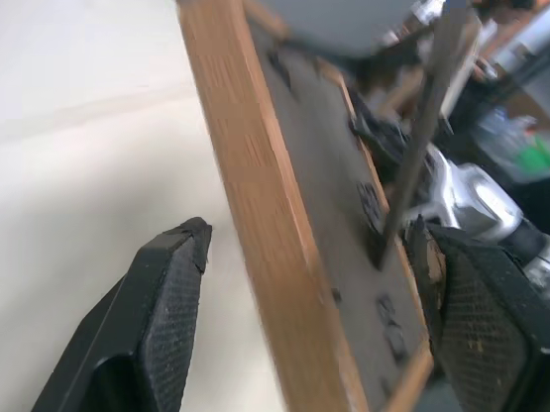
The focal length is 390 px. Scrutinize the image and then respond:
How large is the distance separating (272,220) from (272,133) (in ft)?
0.083

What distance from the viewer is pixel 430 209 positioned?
0.293 meters

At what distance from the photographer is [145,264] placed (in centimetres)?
7.3

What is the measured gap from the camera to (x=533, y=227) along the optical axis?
36.3 centimetres

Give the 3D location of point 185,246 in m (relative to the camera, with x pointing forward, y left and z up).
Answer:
(0.085, 0.019, -0.009)

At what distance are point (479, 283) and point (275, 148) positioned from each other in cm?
6.2

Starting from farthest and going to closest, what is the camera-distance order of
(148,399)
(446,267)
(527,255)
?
(527,255) → (446,267) → (148,399)

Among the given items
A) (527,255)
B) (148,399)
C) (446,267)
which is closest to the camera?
(148,399)

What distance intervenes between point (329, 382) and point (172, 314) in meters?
0.047

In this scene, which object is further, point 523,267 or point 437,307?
point 523,267

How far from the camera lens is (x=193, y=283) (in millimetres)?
90

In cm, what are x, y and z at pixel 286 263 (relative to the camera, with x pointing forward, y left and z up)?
(10.3, -0.3, -1.5)

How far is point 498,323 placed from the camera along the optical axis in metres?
0.065

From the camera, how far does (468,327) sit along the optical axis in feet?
0.245

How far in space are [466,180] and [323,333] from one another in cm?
28.5

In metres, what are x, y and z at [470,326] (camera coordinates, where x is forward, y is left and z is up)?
(0.074, -0.037, -0.023)

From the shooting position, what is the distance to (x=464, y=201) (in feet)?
1.062

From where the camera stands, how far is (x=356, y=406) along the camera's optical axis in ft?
0.318

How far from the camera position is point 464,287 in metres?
0.077

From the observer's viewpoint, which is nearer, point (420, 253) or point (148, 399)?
point (148, 399)
